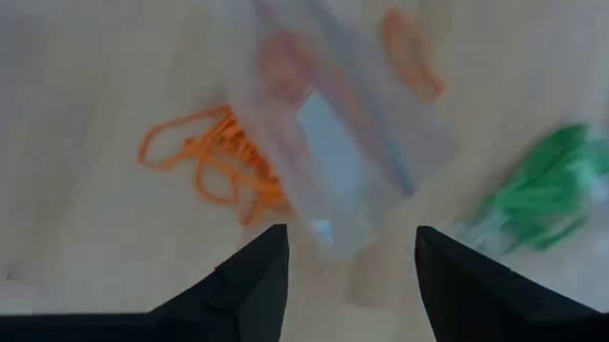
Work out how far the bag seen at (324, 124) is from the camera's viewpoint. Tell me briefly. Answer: Looks like 10.8 in.
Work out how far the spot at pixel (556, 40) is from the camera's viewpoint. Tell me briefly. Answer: Looks like 11.3 in.
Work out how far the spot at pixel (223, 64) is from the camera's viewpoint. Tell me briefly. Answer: Looks like 10.9 in.
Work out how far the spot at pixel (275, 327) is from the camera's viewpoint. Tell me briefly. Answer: Looks like 3.4 in.
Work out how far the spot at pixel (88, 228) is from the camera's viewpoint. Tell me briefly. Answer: Looks like 10.3 in.
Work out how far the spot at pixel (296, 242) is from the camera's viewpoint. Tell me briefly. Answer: Looks like 10.4 in.
